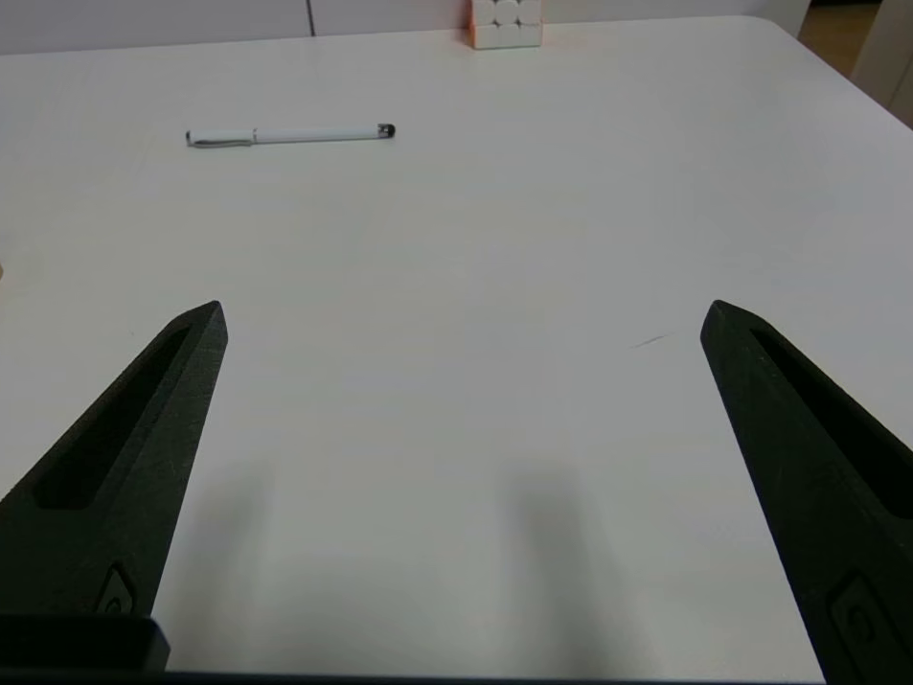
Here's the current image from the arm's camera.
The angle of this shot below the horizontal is 44°.
